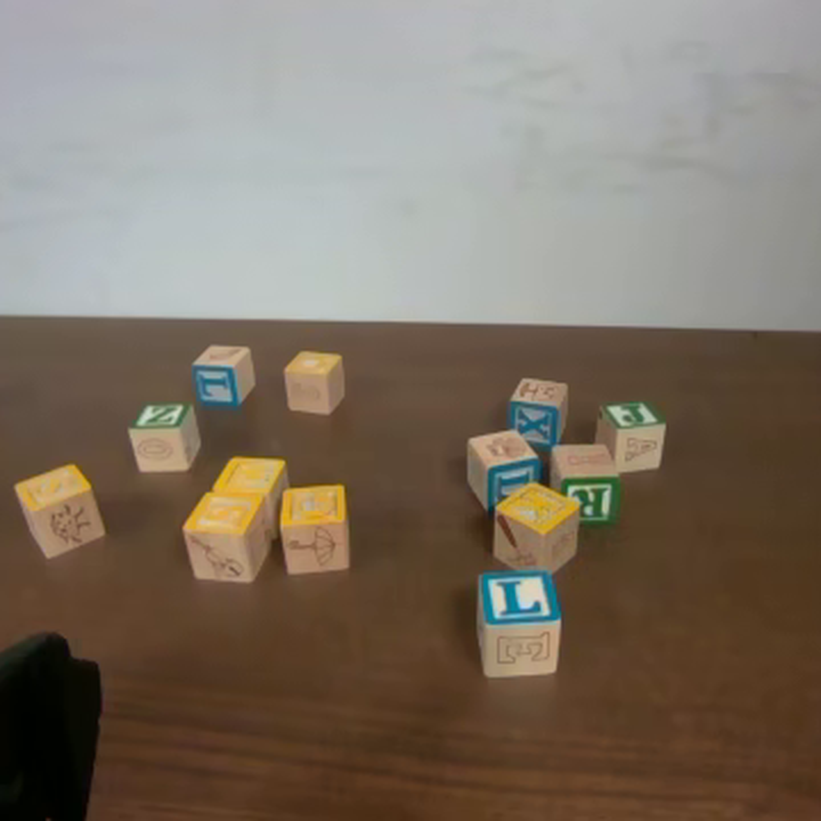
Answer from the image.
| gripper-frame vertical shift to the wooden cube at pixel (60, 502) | 127 mm down |
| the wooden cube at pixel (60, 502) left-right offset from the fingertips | 194 mm left |
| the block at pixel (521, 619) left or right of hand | right |
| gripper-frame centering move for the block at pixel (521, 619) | 31 mm right; 127 mm down |
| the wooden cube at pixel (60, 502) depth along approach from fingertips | 246 mm |
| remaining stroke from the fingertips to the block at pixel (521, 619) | 161 mm |
